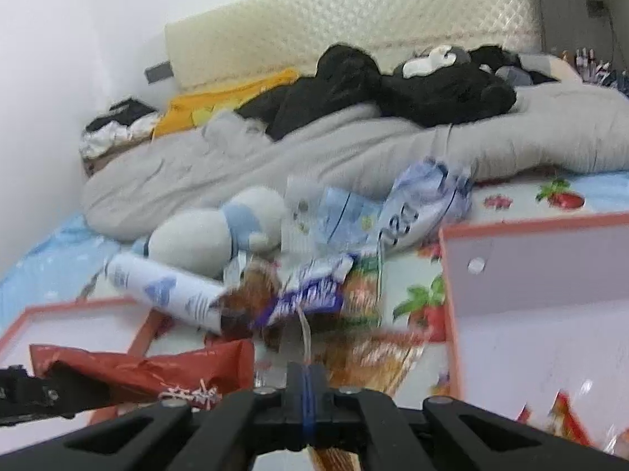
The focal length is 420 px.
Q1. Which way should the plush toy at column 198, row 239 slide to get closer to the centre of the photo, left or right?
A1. right

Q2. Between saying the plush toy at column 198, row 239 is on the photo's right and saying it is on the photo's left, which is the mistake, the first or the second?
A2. the first

